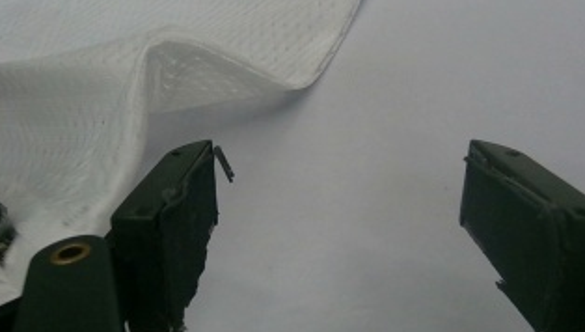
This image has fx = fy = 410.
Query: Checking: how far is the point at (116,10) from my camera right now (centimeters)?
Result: 25.5
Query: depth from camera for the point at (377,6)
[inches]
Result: 8.3
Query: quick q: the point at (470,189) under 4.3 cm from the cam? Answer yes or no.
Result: no
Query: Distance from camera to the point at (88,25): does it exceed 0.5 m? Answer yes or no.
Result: no
